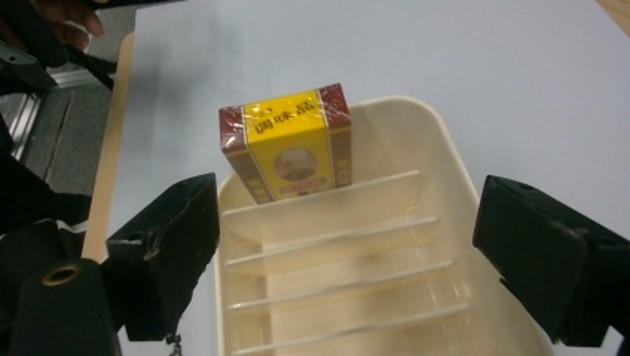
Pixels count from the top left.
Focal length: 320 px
Query: Does the box @ (286, 134) surpass 1 inch in width?
Result: yes
Query: In terms of depth, which comes first from the camera: the cream slotted tray or the box @ (286, 134)?
Result: the box
Query: For the log: distance between the box @ (286, 134) and the cream slotted tray @ (364, 261)?
Result: 5.2 inches
